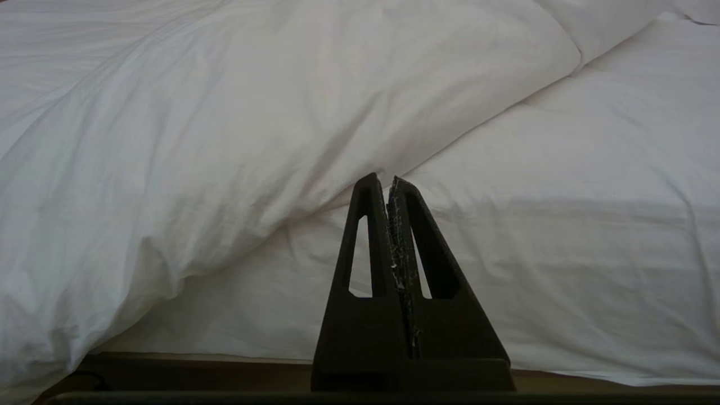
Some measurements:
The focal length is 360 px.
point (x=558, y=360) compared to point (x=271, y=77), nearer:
Point (x=271, y=77).
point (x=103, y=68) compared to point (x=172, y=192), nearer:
Point (x=172, y=192).
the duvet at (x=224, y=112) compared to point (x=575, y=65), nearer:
The duvet at (x=224, y=112).
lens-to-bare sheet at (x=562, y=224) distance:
12.8 inches.
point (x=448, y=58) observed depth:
13.3 inches.
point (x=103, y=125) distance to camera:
12.3 inches.
